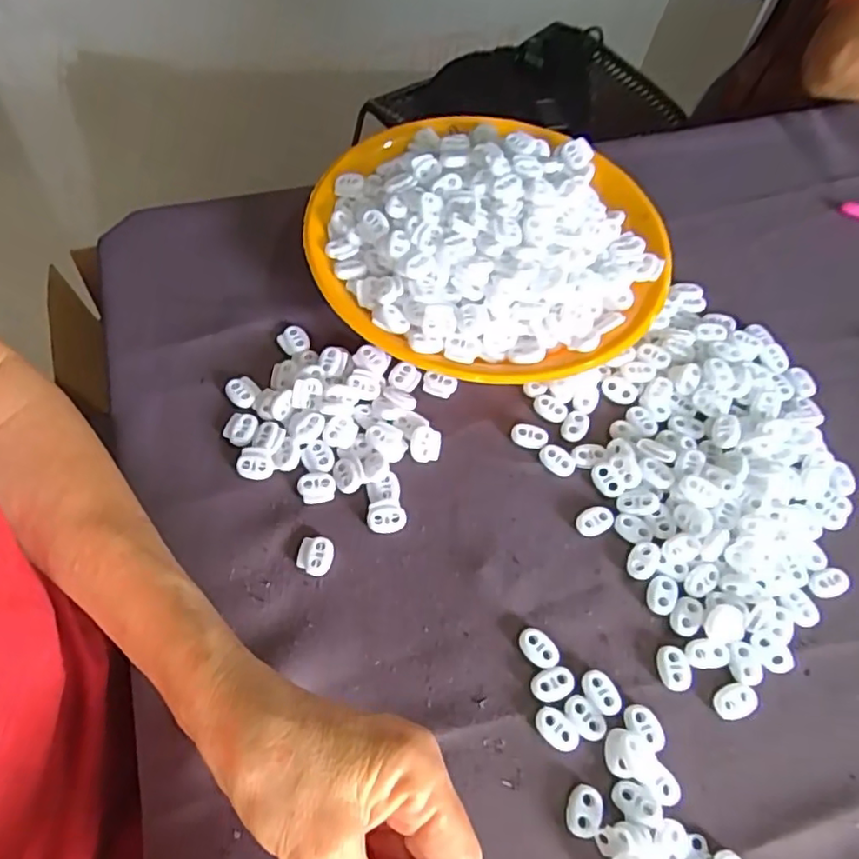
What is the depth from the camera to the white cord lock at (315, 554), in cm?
35.1
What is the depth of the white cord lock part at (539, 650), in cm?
33.1
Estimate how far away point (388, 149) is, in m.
0.39
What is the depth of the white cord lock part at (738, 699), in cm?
32.1
